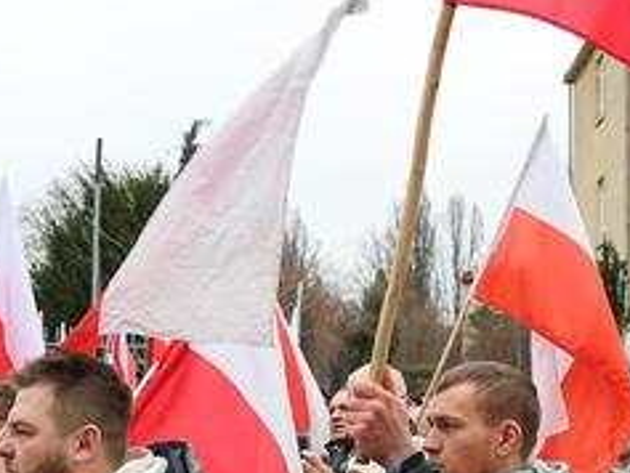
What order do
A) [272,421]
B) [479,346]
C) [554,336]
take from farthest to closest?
1. [479,346]
2. [554,336]
3. [272,421]

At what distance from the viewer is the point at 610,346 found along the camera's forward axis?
17.8ft

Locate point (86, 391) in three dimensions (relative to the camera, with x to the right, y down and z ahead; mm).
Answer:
(-471, 320, 2872)

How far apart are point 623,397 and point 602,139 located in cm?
2961

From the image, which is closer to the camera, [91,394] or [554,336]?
[91,394]

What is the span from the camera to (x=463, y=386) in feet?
10.3

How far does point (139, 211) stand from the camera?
37.8 meters

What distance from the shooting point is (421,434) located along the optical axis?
3.25 m

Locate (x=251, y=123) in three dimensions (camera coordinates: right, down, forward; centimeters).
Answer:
(-15, -26, 328)

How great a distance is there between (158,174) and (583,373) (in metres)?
34.6

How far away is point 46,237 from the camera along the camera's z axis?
126ft

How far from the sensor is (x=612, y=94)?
32778 mm

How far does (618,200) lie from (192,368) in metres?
28.7

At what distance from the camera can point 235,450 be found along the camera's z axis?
4113 millimetres

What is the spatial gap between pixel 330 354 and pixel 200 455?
1525 inches

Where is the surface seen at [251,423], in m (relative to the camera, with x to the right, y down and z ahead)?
(-0.19, 0.55, 4.11)

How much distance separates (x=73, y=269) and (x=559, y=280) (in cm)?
3197

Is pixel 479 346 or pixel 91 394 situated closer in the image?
pixel 91 394

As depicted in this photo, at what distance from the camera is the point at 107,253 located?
3681 cm

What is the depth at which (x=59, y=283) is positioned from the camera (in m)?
36.4

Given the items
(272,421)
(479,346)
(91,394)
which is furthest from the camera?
(479,346)

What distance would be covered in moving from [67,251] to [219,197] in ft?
113

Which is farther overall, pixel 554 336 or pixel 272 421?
pixel 554 336
